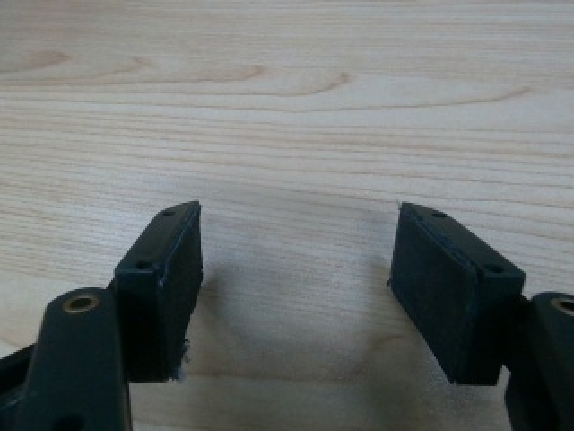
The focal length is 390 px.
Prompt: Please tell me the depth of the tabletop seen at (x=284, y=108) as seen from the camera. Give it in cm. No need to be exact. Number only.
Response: 14

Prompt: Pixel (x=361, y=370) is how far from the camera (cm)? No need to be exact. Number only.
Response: 10

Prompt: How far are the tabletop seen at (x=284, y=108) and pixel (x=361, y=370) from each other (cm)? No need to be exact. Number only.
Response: 9

